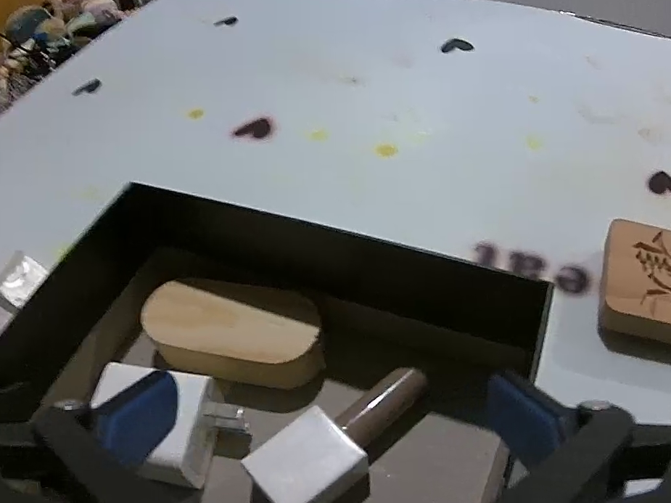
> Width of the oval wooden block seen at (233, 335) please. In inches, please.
Around 1.8 in across.
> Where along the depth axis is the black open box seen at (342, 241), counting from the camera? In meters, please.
It's about 0.212 m away.
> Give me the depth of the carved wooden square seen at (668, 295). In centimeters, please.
The carved wooden square seen at (668, 295) sits about 22.5 cm away.
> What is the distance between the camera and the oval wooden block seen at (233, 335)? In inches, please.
The oval wooden block seen at (233, 335) sits about 9.1 in away.
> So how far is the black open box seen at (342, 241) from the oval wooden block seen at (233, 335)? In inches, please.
Somewhere around 2.6 in.
